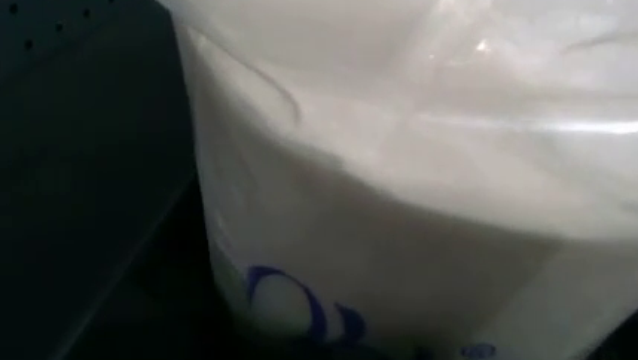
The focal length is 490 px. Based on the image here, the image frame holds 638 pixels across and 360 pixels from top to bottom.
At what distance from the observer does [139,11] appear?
387mm

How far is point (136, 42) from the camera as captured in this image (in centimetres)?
35.9

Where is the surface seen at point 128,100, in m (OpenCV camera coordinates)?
(-0.119, -0.050, 0.314)

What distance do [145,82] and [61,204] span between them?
0.11m

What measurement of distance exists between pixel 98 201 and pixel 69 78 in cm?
11.3

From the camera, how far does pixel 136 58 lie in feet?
1.13

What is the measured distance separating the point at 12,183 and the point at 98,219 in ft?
0.17

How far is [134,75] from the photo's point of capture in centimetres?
33.3

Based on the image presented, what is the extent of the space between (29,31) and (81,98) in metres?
0.06

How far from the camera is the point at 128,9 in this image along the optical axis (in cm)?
38.7

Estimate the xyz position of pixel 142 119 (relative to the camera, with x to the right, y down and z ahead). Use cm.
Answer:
(-10.7, -3.7, 30.4)

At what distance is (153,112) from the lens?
1.015 feet

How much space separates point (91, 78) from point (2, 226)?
0.12m

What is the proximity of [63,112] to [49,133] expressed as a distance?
0.02 meters

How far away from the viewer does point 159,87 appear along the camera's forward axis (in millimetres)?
327

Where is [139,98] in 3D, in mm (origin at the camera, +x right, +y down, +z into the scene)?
(-113, -51, 316)

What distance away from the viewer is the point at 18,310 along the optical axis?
0.710 ft

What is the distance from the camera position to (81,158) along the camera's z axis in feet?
0.91
